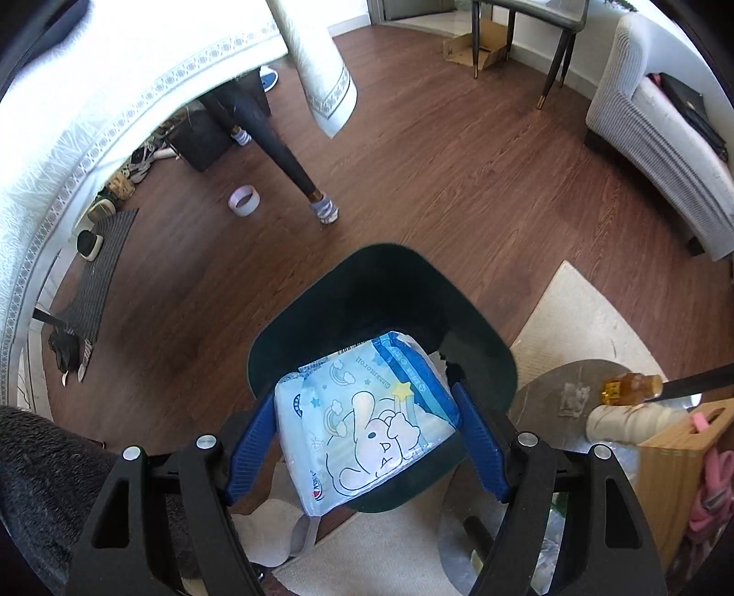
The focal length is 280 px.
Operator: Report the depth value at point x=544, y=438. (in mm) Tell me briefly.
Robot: Point x=544, y=438 appears at a camera distance of 326 mm.
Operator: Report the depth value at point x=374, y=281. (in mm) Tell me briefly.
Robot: Point x=374, y=281 appears at a camera distance of 347 mm.
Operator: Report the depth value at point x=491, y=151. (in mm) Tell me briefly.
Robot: Point x=491, y=151 appears at a camera distance of 653 mm.
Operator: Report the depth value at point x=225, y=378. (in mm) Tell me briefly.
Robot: Point x=225, y=378 appears at a camera distance of 561 mm.
